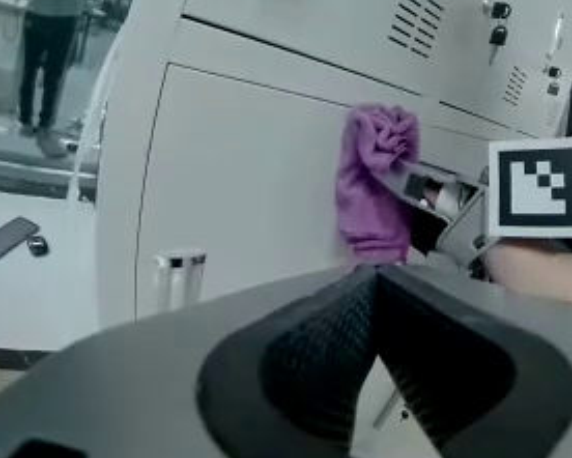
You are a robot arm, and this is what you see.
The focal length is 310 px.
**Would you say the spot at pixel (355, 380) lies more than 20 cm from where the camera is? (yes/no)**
no

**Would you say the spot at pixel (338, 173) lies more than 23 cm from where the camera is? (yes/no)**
yes

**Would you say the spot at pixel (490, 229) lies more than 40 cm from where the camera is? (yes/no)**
no

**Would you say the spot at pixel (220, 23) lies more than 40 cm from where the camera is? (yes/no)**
no

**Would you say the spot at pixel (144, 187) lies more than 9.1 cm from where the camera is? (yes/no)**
yes

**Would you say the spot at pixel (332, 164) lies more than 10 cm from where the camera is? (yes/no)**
yes

